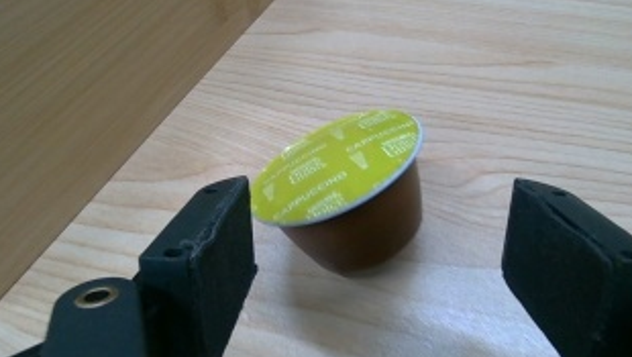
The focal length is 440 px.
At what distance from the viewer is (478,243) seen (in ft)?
0.456

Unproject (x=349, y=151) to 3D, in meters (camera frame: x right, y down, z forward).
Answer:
(0.009, -0.007, 0.120)

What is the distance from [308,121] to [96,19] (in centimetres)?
8.6

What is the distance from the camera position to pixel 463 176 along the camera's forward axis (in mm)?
157

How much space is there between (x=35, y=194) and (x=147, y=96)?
5.9 centimetres

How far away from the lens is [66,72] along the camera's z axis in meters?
0.160

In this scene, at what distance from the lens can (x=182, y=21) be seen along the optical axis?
0.664 ft

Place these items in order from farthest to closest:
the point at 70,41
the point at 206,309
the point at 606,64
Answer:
the point at 606,64 → the point at 70,41 → the point at 206,309

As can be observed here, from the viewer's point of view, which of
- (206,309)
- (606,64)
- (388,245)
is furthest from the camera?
(606,64)

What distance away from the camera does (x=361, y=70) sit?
20.6 cm

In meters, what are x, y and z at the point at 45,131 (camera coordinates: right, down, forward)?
(-0.093, -0.016, 0.158)

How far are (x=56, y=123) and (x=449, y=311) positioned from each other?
0.481ft

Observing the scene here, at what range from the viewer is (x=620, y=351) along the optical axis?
62mm

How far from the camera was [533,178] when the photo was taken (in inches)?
5.96

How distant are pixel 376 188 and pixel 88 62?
12.3 cm

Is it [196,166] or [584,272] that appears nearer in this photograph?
[584,272]

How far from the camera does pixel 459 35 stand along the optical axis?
21.1 cm

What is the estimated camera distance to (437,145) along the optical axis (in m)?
0.168

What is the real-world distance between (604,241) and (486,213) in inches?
3.20

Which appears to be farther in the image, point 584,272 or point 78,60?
point 78,60

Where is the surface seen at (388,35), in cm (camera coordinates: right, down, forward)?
(3.6, -7.0, 22.0)

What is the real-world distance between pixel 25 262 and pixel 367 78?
0.501 feet
